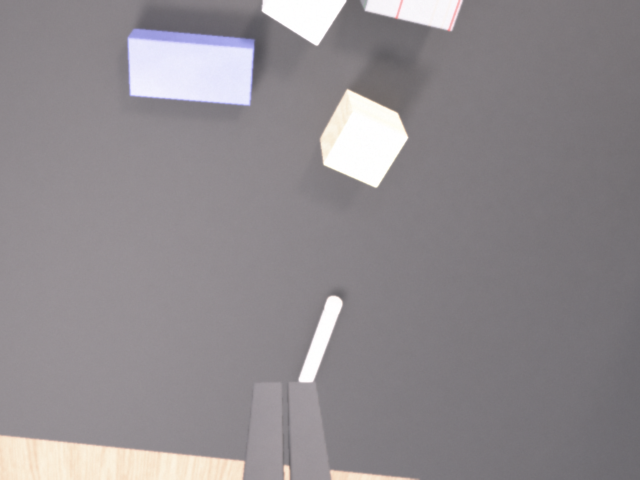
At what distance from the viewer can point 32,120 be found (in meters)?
0.417

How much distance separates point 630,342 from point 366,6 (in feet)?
1.235

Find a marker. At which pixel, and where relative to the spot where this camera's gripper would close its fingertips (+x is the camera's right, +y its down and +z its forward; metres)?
(321, 339), offset (0.008, 0.043, 0.389)

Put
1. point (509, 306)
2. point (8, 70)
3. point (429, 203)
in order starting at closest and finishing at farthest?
point (8, 70), point (429, 203), point (509, 306)

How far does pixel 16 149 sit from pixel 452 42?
29.6 cm

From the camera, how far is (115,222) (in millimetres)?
463

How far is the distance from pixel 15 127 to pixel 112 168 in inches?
2.64

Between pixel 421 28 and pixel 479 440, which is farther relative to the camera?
pixel 479 440

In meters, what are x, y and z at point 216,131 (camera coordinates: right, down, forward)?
(-0.070, -0.073, 0.430)

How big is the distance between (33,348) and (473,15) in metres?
0.421

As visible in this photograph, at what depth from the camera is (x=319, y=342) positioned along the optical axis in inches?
20.53

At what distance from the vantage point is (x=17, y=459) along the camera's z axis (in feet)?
6.301

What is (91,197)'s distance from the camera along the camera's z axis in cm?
45.1

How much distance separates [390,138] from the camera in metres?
0.398

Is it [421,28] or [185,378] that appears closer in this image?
[421,28]

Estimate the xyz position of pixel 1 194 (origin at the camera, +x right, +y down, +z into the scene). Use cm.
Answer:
(-22.5, -3.2, 44.5)

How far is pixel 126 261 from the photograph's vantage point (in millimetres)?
482

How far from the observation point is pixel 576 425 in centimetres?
60.9

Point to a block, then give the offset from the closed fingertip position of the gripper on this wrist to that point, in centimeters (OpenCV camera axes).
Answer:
(362, 139), offset (3.3, -9.9, 26.6)
